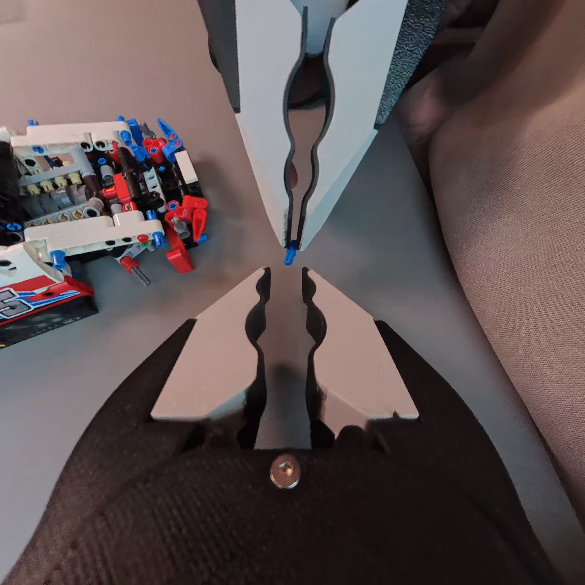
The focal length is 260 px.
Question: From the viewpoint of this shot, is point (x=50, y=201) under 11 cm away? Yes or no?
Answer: No

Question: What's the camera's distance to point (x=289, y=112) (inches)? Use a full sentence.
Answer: The estimated depth of point (x=289, y=112) from the camera is 8.8 in.

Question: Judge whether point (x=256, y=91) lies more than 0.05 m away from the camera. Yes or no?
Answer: Yes

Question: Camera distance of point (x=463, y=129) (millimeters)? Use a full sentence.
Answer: Relative to the camera, point (x=463, y=129) sits at a depth of 174 mm.

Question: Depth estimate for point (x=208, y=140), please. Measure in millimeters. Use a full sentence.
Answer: Relative to the camera, point (x=208, y=140) sits at a depth of 209 mm.

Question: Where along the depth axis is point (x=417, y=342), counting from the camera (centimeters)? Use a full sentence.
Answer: In camera coordinates, point (x=417, y=342) has a depth of 16.2 cm.

